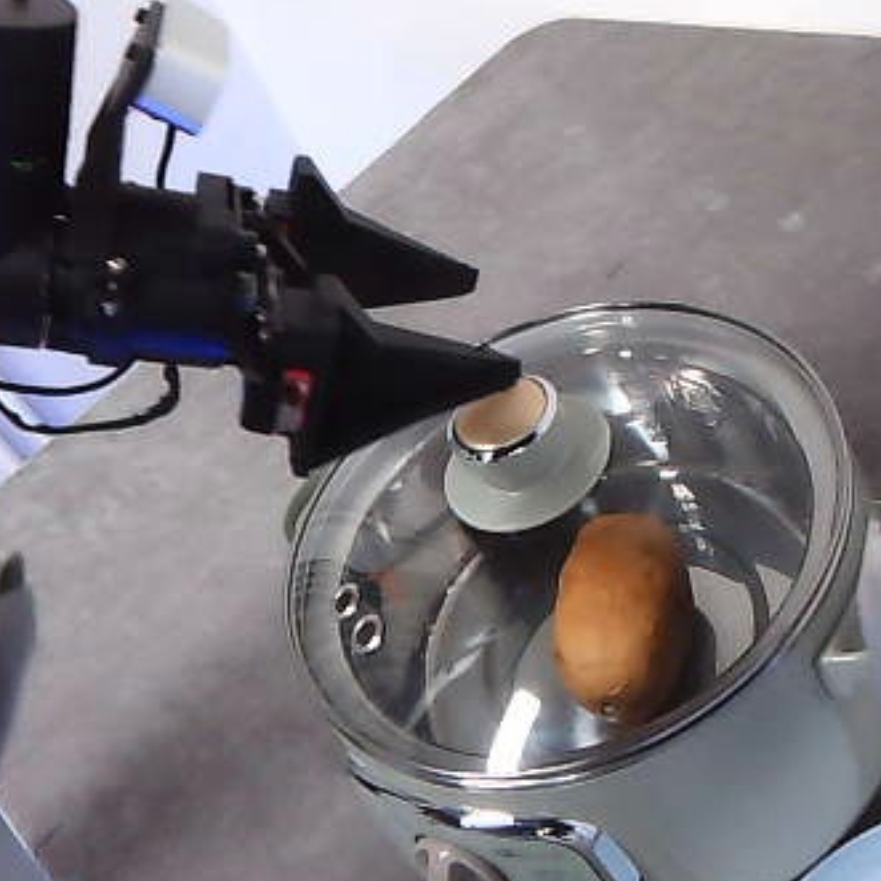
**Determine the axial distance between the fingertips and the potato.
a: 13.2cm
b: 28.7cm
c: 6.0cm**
b

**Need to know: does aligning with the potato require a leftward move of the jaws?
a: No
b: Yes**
a

